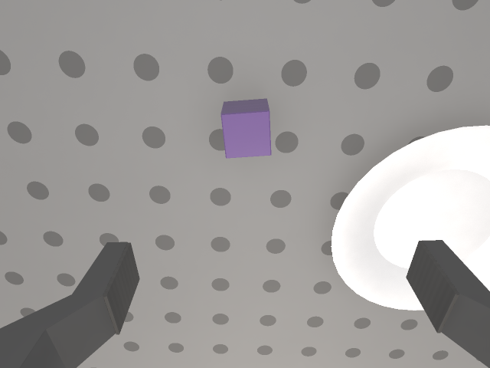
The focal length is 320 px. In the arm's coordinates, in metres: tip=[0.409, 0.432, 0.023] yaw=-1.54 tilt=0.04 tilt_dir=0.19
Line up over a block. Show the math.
Block: at (246, 128)
Spot straight below the gripper: (261, 144)
Gap right in the picture ≈ -0.010 m
Gap up in the picture ≈ 0.011 m
Picture right, in the arm's axes = (cos(yaw), sin(yaw)) = (cos(-1.54), sin(-1.54)) = (0.031, -1.000)
Picture up, in the arm's axes = (-sin(yaw), cos(yaw)) = (1.000, 0.031)
Move = gap right * picture right + gap up * picture up = -0.010 * (0.031, -1.000) + 0.011 * (1.000, 0.031) = (0.011, 0.010) m
Target = tip + move = (0.409, 0.432) + (0.011, 0.010) = (0.420, 0.442) m
Length of the move = sqrt(0.011^2 + 0.010^2) = 0.015 m
Lined up already (within 0.02 m)? 0.015 < 0.02, so yes
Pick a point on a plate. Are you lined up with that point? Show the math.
Plate: at (413, 210)
Spot straight below the gripper: (261, 144)
Gap right in the picture ≈ 0.136 m
Gap up in the picture ≈ -0.073 m
Picture right, in the arm's axes = (cos(yaw), sin(yaw)) = (cos(-1.54), sin(-1.54)) = (0.031, -1.000)
Picture up, in the arm's axes = (-sin(yaw), cos(yaw)) = (1.000, 0.031)
Move = gap right * picture right + gap up * picture up = 0.136 * (0.031, -1.000) + (-0.073) * (1.000, 0.031) = (-0.069, -0.138) m
Target = tip + move = (0.409, 0.432) + (-0.069, -0.138) = (0.340, 0.294) m
Length of the move = sqrt((-0.069)^2 + (-0.138)^2) = 0.154 m
Lined up (within 0.02 m)? 0.154 >= 0.02, so no
